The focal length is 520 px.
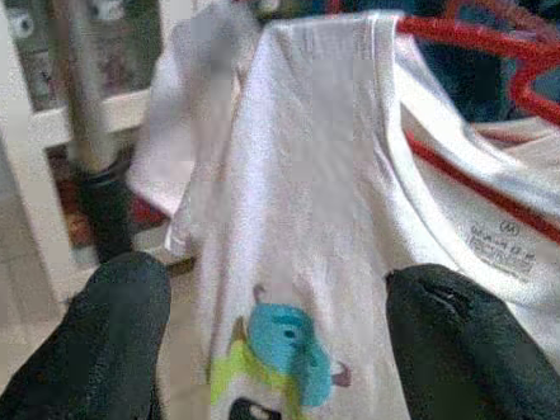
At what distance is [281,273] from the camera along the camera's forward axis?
1.199ft

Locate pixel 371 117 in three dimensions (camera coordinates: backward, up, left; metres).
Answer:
(-0.276, 0.047, -0.047)

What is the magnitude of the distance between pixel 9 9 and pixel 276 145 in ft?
2.03

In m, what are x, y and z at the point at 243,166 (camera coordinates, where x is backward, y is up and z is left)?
(-0.336, 0.027, 0.024)

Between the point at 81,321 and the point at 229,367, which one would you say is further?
the point at 229,367

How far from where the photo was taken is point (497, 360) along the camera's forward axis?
69mm

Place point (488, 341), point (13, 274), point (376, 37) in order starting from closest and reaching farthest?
point (488, 341) < point (376, 37) < point (13, 274)

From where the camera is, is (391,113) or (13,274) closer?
(391,113)

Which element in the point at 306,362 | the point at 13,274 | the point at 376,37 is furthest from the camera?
the point at 13,274

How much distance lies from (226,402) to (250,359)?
0.06m

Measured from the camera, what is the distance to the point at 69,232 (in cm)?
96.3

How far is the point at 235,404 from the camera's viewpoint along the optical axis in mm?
444

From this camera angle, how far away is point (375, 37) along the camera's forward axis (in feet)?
0.85

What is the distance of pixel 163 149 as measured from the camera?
1.437 feet

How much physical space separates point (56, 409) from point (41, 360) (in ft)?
0.04

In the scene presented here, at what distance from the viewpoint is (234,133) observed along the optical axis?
32.9cm

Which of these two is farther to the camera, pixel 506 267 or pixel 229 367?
pixel 229 367

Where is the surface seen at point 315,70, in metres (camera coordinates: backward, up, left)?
(-0.288, 0.075, -0.019)

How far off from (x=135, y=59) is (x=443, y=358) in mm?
900

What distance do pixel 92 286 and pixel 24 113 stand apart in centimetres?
79.8

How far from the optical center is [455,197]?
0.950 feet

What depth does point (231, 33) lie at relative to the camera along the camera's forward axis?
0.36 m

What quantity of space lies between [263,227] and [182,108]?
126 millimetres
